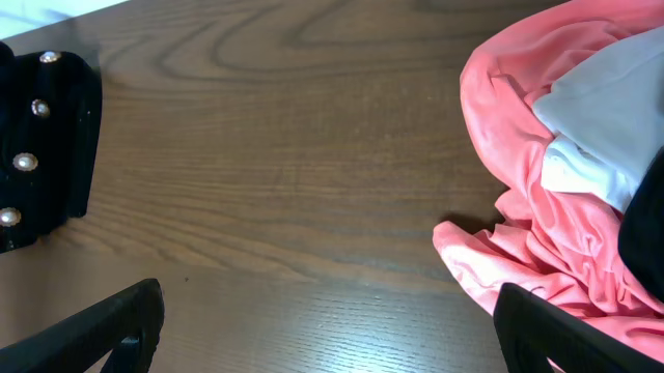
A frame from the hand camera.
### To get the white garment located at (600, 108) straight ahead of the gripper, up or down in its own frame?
Shift up.

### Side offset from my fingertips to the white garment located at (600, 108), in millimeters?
It comes to 167 millimeters right.

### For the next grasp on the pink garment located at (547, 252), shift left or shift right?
The pink garment located at (547, 252)? right.

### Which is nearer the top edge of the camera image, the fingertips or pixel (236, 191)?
Pixel (236, 191) is nearer the top of the camera image than the fingertips.

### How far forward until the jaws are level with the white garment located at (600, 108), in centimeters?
Around 13.7 centimeters forward.

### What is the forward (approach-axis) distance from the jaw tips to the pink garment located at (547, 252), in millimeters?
110 millimeters forward.

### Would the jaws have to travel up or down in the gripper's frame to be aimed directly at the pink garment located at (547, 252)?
It's down in the gripper's frame.

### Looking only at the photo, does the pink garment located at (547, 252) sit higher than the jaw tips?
Yes.

